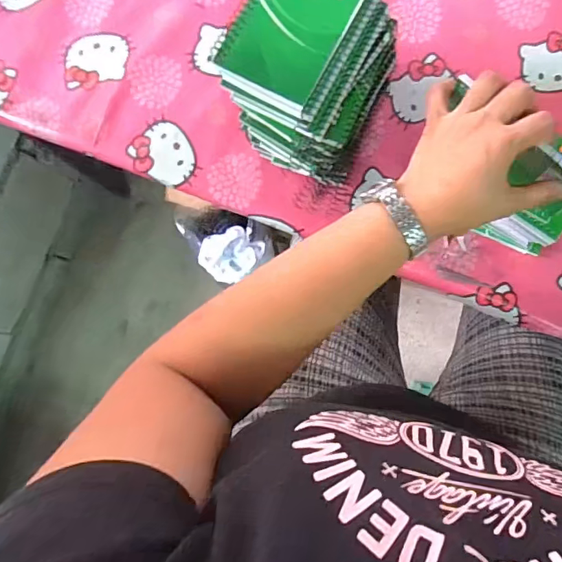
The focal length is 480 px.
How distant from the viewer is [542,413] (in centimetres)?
47.3

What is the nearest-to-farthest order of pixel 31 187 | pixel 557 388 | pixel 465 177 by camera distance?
pixel 465 177 < pixel 557 388 < pixel 31 187

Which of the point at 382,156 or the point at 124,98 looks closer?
the point at 382,156

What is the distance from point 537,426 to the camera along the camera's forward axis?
0.467 m

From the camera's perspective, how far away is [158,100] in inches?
23.32

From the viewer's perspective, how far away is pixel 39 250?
1236 mm

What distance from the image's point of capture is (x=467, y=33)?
0.542 metres

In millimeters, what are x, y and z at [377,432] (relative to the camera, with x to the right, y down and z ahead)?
(58, 88, 275)

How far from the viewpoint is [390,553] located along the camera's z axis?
8.24 inches

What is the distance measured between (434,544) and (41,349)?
4.182 feet

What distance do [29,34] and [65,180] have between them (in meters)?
0.641

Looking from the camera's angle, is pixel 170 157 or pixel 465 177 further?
pixel 170 157

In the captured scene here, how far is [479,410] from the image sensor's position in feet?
1.627

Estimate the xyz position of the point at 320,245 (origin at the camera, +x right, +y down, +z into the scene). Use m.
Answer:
(0.030, -0.026, 0.346)

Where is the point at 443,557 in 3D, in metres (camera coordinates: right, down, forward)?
(0.075, 0.126, 0.210)

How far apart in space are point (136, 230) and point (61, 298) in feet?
0.849

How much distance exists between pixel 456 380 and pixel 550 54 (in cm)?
40.0

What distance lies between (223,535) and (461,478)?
0.129 m

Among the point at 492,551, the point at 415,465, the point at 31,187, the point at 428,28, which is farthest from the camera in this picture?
the point at 31,187

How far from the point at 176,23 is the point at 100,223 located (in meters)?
0.833

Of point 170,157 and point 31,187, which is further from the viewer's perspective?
point 31,187

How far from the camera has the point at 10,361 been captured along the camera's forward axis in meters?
1.243

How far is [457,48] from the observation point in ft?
1.777
